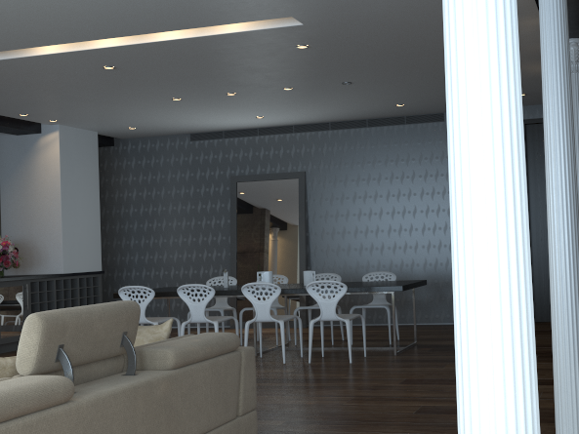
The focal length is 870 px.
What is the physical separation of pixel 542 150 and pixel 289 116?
3540 mm

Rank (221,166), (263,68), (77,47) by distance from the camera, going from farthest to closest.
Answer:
1. (221,166)
2. (263,68)
3. (77,47)

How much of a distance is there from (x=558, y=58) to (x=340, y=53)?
12.4 feet

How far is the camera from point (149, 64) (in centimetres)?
854

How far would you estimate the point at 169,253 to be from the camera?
538 inches

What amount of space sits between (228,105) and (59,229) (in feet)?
10.1

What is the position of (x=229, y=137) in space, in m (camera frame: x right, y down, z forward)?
(-0.90, -1.22, 13.32)

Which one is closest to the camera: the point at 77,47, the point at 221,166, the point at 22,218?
the point at 77,47

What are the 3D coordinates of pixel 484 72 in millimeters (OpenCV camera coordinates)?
(418, -310, 1826)

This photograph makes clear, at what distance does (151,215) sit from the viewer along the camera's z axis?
1377 centimetres

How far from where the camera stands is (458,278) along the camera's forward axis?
1.87 metres

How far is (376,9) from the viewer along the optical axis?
6696 mm

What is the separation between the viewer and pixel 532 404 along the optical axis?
182 cm

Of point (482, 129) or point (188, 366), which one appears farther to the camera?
point (188, 366)

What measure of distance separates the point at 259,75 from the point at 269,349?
310 centimetres

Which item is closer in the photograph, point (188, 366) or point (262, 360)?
point (188, 366)

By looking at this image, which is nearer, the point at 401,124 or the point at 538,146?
the point at 538,146

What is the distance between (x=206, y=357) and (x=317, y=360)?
14.4ft

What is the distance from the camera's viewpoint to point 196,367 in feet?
14.9

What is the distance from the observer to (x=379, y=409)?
6.11 meters

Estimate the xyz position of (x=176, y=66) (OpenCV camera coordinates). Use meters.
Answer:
(-1.11, -1.48, 8.66)

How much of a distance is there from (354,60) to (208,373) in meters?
4.71

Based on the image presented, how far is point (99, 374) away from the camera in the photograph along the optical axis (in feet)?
13.8
